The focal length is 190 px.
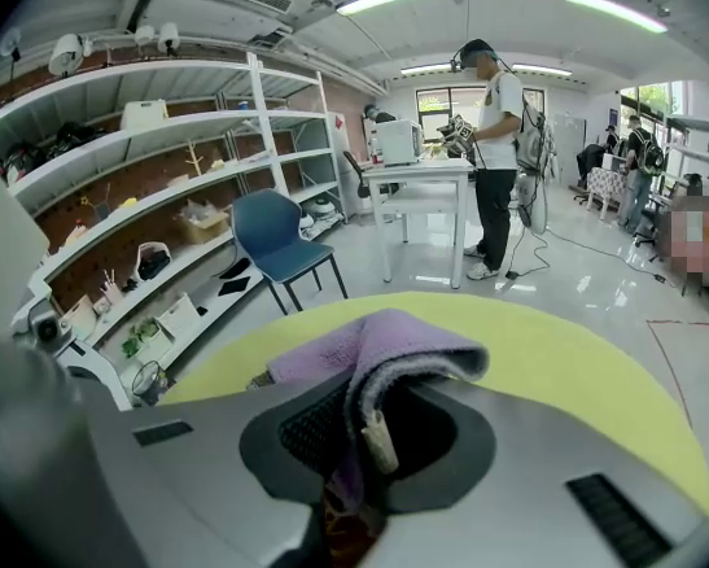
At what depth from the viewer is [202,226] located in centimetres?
113.4

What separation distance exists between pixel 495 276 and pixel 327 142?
2524 millimetres

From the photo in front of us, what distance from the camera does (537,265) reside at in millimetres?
1258

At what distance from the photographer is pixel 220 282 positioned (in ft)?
5.420

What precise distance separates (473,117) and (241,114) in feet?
18.140

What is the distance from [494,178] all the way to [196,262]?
8.185ft

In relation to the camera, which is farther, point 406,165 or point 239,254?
point 239,254

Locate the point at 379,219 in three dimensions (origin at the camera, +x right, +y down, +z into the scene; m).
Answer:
(0.152, -0.403, 1.172)

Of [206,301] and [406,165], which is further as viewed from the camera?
[206,301]

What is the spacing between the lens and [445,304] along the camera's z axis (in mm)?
231

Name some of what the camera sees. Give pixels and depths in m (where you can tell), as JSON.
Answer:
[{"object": "white table", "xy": [432, 188], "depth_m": 1.386}, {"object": "cloth", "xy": [367, 365]}]

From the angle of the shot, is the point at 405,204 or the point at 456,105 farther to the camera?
the point at 456,105

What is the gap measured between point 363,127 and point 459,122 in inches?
169.72

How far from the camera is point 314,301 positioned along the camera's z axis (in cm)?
150.7

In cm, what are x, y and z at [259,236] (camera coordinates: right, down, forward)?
(-61.5, -29.8, 118.2)

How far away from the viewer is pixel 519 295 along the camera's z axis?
1078mm

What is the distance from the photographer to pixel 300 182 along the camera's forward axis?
2638 millimetres

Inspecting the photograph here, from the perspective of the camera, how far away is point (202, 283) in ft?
5.521
